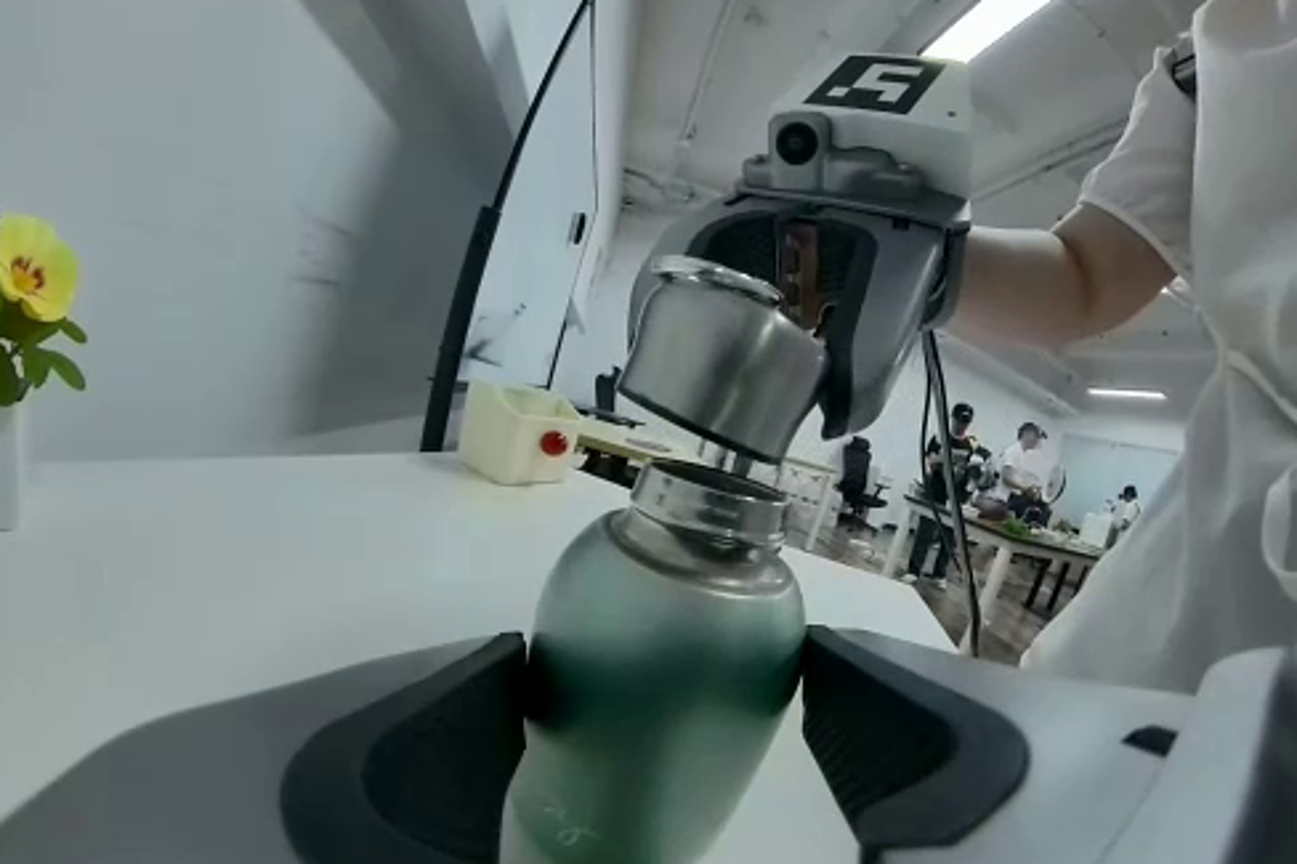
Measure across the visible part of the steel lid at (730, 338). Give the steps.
Physical size ≈ 3.6 cm
Edges: (693, 432), (754, 279)
Apparent size = √((754 − 693)² + (432 − 279)²) = 165 px
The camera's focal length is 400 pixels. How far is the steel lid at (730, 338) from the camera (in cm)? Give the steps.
Depth = focal length × physical size ÷ apparent size = 400 × 3.6 ÷ 165 = 8.7 cm
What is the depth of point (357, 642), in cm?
14.8
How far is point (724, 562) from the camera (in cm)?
8.9
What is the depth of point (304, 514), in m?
0.23
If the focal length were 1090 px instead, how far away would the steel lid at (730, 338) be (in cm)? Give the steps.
Depth = focal length × physical size ÷ apparent size = 1090 × 3.6 ÷ 165 = 23.8 cm
